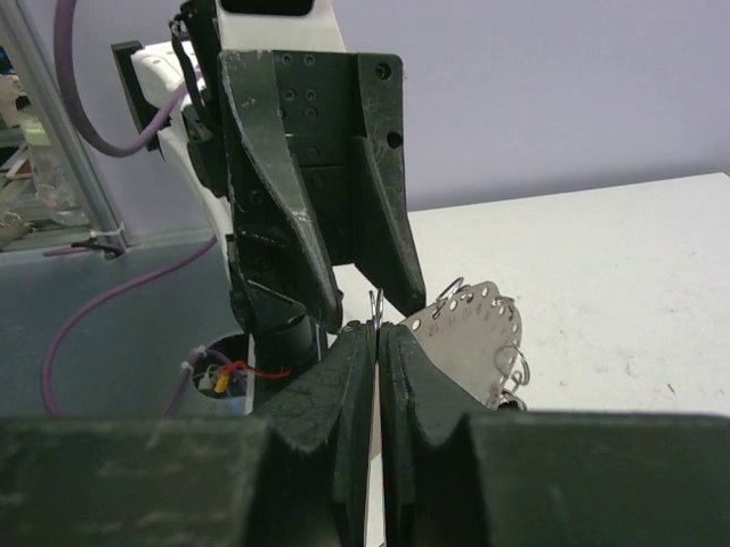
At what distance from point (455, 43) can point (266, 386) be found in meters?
0.49

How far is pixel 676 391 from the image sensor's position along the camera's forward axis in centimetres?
49.0

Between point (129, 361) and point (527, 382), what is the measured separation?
447 mm

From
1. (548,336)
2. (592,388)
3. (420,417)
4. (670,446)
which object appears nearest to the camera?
(670,446)

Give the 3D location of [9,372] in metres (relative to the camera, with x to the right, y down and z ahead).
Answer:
(-0.406, 0.113, 0.578)

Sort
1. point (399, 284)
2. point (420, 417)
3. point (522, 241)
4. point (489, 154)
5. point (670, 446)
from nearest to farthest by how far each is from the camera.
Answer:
point (670, 446) → point (420, 417) → point (399, 284) → point (522, 241) → point (489, 154)

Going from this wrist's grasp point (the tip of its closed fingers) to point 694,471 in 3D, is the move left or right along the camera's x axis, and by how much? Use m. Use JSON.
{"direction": "right", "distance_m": 0.018}

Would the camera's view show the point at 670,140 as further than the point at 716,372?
Yes

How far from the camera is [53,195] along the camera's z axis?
0.78m

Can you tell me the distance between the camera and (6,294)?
691 mm

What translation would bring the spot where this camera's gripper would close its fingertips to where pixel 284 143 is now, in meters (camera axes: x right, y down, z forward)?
(-0.035, -0.070, 0.049)

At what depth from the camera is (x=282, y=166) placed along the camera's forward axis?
0.19m

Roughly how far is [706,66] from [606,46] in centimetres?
17.6

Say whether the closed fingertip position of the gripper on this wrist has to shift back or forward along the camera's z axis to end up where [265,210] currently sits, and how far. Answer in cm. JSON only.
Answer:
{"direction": "forward", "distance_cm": 6.3}

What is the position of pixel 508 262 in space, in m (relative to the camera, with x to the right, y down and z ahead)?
(0.196, -0.015, 0.669)

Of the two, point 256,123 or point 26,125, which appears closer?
point 256,123

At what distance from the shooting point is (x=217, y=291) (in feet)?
2.19

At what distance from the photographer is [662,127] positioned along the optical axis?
2.510ft

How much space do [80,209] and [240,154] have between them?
0.69 m

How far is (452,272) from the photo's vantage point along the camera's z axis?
66.0 cm

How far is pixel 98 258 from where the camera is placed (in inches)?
29.29

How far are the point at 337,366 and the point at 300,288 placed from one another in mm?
95

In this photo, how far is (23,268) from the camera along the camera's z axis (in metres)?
0.74

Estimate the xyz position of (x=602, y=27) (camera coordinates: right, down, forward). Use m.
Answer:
(0.324, -0.334, 0.653)

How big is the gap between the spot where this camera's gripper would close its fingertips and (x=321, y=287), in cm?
3.4

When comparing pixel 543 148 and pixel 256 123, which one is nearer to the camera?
pixel 256 123

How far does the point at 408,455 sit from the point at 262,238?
0.16 m
